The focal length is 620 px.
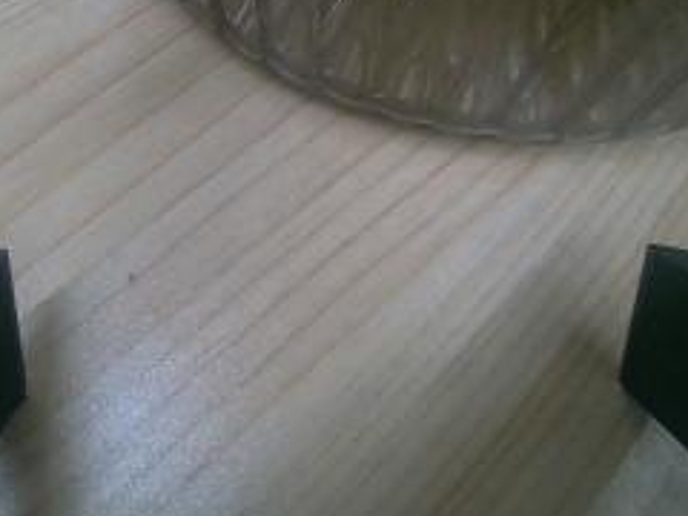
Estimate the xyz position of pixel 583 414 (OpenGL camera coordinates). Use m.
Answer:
(0.036, -0.024, -0.103)

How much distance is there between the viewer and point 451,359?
10.3 centimetres

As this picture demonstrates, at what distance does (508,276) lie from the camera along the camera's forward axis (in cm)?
11.0

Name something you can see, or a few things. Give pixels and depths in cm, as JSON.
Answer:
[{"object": "bin", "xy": [511, 10], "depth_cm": 8.8}]

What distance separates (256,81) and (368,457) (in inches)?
2.81

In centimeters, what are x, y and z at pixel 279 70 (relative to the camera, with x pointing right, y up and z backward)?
(-1.3, 3.6, -11.7)

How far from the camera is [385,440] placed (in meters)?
0.097

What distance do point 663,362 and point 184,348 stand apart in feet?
0.220

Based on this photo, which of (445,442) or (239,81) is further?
(239,81)

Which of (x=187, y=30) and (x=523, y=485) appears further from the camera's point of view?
(x=187, y=30)

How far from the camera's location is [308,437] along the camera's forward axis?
95mm

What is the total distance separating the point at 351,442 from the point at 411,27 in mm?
63

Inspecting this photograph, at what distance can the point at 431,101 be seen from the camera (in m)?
0.111

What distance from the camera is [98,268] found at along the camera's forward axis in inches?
3.96

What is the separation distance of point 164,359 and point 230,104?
5.0 cm

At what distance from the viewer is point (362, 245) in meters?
0.109

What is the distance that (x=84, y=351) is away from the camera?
95mm
